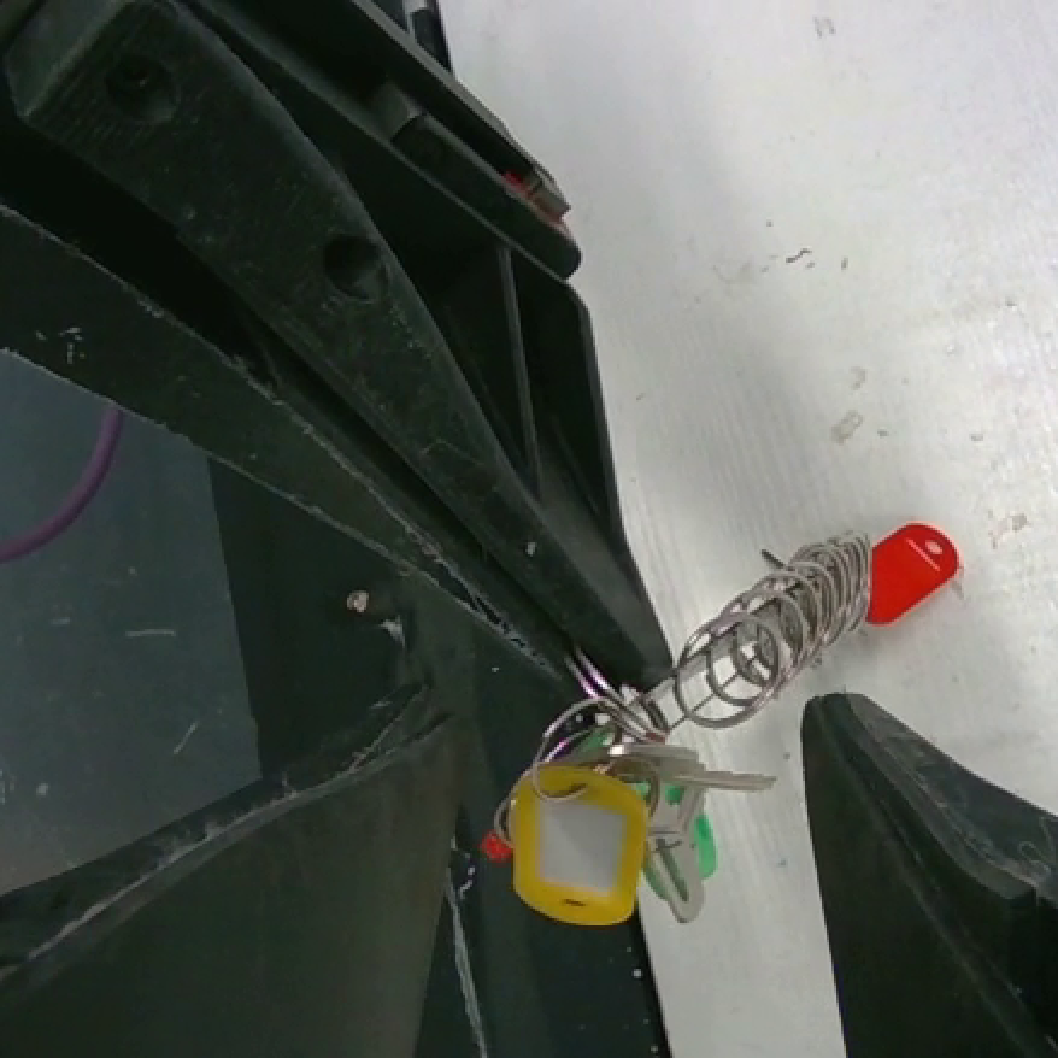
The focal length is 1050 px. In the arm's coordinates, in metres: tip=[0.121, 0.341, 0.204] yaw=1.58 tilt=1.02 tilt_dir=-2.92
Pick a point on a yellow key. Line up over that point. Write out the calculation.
Yellow key: at (582, 813)
Going straight down, the gripper lands at: (674, 703)
Gap right in the picture ~ -0.016 m
Gap up in the picture ~ -0.018 m
Picture right, in the arm's axes = (cos(yaw), sin(yaw)) = (cos(1.58), sin(1.58)) = (-0.009, 1.000)
Picture up, in the arm's axes = (-sin(yaw), cos(yaw)) = (-1.000, -0.009)
Move = gap right * picture right + gap up * picture up = -0.016 * (-0.009, 1.000) + (-0.018) * (-1.000, -0.009) = (0.018, -0.016) m
Goal = tip + move = (0.121, 0.341) + (0.018, -0.016) = (0.139, 0.325) m
Distance to move = sqrt(0.018**2 + (-0.016)**2) = 0.024 m
Lined up before moving (within 0.02 m)? 0.024 >= 0.02, so no
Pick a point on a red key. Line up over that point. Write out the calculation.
Red key: at (914, 560)
Going straight down, the gripper lands at: (674, 703)
Gap right in the picture ~ 0.027 m
Gap up in the picture ~ 0.044 m
Picture right, in the arm's axes = (cos(yaw), sin(yaw)) = (cos(1.58), sin(1.58)) = (-0.009, 1.000)
Picture up, in the arm's axes = (-sin(yaw), cos(yaw)) = (-1.000, -0.009)
Move = gap right * picture right + gap up * picture up = 0.027 * (-0.009, 1.000) + 0.044 * (-1.000, -0.009) = (-0.044, 0.027) m
Goal = tip + move = (0.121, 0.341) + (-0.044, 0.027) = (0.077, 0.368) m
Distance to move = sqrt((-0.044)**2 + 0.027**2) = 0.052 m
Lined up before moving (within 0.02 m)? 0.052 >= 0.02, so no
